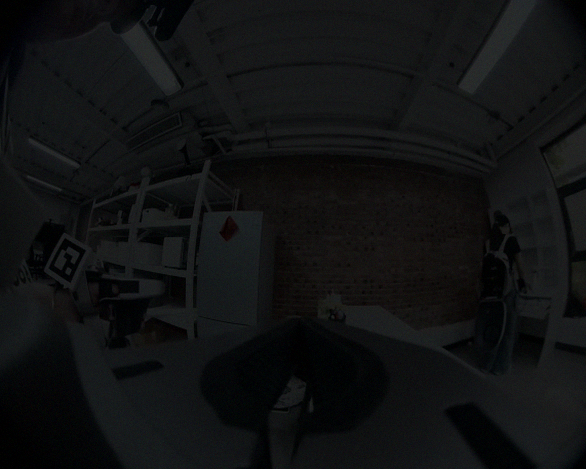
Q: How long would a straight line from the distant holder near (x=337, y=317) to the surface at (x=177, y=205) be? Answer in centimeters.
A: around 234cm
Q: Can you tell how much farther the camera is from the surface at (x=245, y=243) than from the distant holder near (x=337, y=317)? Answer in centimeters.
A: around 35cm
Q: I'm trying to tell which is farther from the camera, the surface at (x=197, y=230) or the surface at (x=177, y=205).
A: the surface at (x=177, y=205)
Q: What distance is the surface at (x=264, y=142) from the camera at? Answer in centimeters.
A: around 169cm
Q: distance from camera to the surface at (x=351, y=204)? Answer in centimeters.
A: around 170cm
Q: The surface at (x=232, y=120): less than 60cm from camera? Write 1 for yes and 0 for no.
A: 0
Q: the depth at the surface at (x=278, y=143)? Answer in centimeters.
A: around 167cm
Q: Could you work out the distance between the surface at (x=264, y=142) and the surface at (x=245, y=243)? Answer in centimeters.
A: around 130cm
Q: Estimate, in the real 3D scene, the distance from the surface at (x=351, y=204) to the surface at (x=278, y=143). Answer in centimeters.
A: around 111cm
